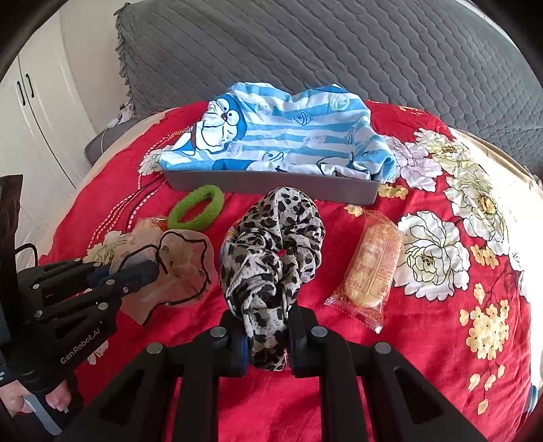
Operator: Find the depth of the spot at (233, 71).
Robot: about 503 millimeters
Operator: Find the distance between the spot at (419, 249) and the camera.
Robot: about 178 millimeters
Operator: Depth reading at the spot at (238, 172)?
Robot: about 246 millimeters
